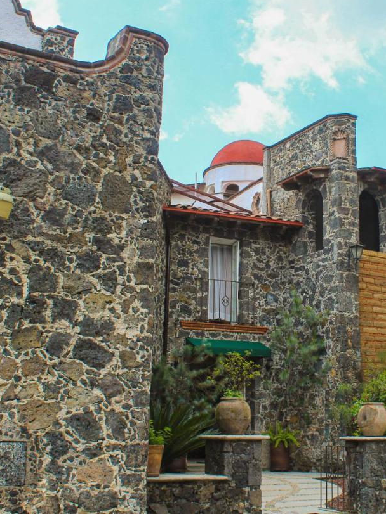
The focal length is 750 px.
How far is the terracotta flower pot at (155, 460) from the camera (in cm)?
924.2
